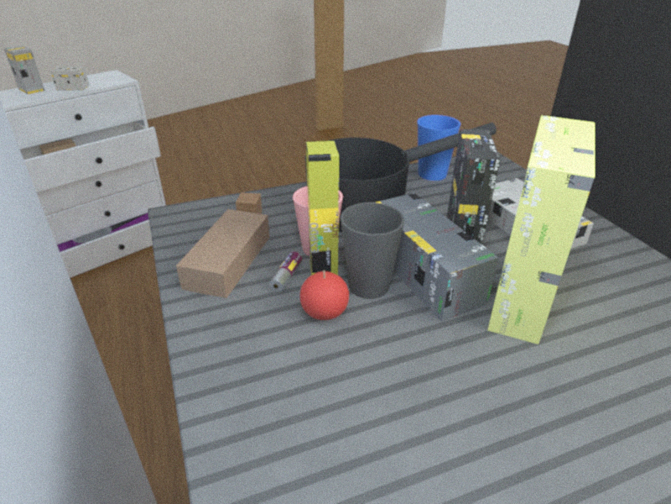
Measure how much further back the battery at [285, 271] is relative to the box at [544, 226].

166 millimetres.

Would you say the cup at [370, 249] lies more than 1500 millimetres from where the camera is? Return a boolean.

False

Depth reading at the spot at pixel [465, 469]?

460 millimetres.

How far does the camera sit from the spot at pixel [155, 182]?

2301 millimetres.

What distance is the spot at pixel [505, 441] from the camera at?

484 millimetres.

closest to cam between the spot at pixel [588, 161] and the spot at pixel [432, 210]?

The spot at pixel [588, 161].

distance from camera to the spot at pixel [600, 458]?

469 millimetres.

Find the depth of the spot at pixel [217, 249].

678 millimetres.

